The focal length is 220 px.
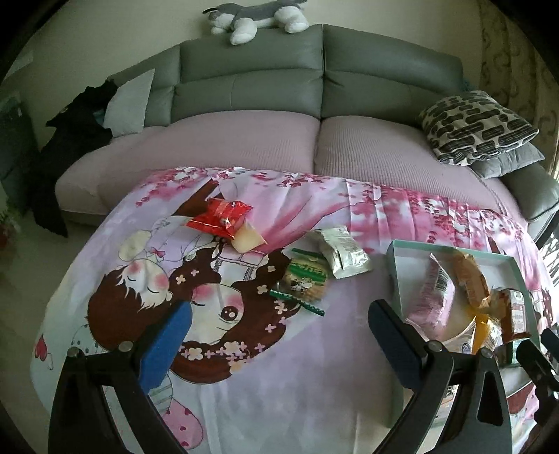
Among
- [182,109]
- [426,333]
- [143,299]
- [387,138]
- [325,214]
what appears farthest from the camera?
[182,109]

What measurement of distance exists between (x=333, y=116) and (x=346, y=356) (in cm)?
92.9

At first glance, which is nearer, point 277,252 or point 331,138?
point 277,252

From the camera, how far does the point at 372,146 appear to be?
1.691ft

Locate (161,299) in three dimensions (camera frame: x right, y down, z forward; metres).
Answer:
(-0.149, 0.075, 0.238)

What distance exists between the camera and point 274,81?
779 millimetres

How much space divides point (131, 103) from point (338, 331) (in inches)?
54.32

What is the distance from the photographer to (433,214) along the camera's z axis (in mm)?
330

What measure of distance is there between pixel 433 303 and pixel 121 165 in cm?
90.7

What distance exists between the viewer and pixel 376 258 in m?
0.272

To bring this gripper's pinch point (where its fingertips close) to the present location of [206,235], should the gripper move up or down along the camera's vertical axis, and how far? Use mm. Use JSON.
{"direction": "up", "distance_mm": 43}

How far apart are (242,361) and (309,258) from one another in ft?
0.457

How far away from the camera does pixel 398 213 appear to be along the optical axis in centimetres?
32.7

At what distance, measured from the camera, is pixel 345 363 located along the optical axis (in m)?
0.186

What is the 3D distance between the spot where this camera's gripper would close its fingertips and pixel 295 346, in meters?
0.106

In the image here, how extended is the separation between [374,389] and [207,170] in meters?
0.494

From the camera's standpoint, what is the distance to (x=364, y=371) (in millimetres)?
177

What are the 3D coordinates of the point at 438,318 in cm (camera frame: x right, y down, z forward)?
(16.5, 8.0, 16.5)

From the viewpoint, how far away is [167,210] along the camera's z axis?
34.6 centimetres

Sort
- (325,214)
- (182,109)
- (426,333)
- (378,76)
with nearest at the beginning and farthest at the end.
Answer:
(426,333)
(325,214)
(378,76)
(182,109)

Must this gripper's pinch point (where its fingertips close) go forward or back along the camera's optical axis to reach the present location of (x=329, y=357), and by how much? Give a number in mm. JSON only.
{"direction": "forward", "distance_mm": 62}

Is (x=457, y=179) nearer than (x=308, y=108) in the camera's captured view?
Yes

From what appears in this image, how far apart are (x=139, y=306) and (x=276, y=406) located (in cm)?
20.5

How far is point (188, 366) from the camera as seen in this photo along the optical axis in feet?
0.606

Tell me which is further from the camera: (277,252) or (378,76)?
(378,76)

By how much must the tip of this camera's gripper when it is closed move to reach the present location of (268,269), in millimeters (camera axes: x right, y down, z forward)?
(-13, 2, 138)

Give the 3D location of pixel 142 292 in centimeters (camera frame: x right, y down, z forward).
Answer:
(-18.3, 7.0, 24.1)
